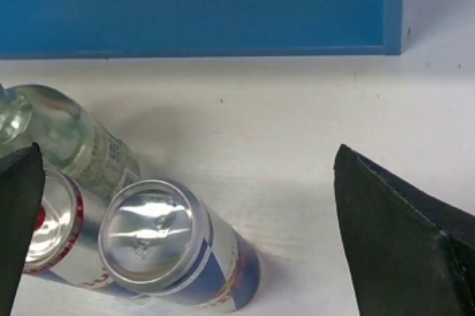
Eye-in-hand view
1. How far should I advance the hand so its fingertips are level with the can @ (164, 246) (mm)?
About 16 millimeters.
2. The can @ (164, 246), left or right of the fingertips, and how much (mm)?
12 millimeters left, approximately.
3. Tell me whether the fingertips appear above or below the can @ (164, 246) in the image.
In the image, the fingertips are above the can @ (164, 246).
